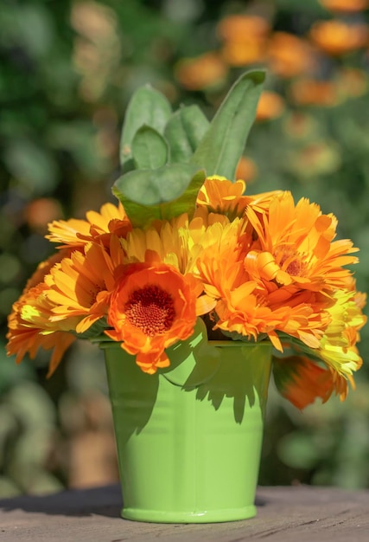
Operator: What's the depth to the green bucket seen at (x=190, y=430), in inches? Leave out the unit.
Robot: 25.1
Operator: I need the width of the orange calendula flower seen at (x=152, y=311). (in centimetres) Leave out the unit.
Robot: 4.6
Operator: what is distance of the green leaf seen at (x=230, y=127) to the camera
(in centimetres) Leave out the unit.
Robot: 69.3
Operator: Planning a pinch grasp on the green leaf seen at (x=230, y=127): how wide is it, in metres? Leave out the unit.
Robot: 0.019
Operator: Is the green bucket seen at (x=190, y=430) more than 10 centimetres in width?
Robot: no
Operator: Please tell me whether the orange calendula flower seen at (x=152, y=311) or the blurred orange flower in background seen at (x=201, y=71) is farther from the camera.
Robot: blurred orange flower in background
